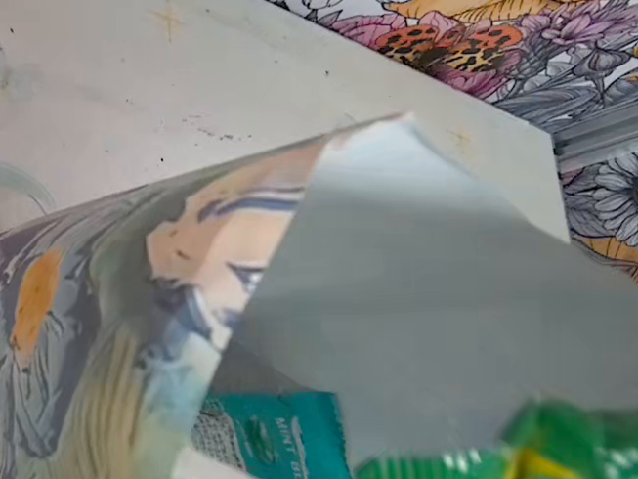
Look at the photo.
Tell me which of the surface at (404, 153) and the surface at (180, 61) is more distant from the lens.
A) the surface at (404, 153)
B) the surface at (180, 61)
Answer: B
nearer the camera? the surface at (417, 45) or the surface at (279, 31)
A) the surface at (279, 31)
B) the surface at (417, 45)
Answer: A
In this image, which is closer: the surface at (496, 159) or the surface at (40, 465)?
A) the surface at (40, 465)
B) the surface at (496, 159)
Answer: A
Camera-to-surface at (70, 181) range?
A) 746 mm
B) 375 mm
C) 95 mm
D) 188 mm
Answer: B
